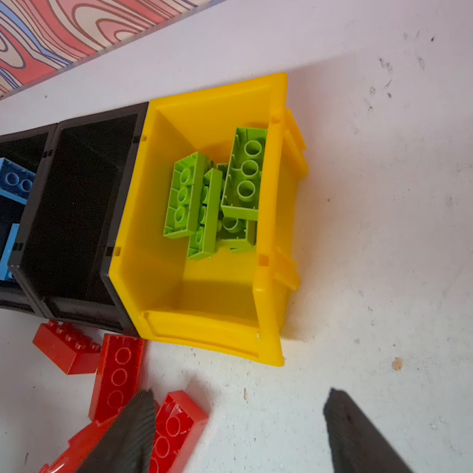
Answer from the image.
1. How far ahead along the tool axis is the yellow bin at x=207, y=323 from the TCP? I need it in metres.
0.112 m
2. Operator question: is the yellow bin at x=207, y=323 on the right of the gripper?
No
